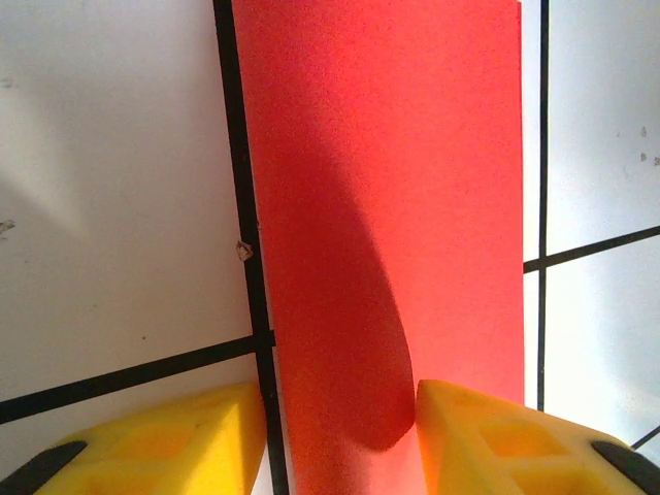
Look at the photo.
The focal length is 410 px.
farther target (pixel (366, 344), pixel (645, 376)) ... Pixel (645, 376)
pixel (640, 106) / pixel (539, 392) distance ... 115 millimeters
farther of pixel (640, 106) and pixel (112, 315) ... Pixel (640, 106)
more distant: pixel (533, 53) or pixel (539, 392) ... Pixel (539, 392)
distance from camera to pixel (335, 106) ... 82 millimeters
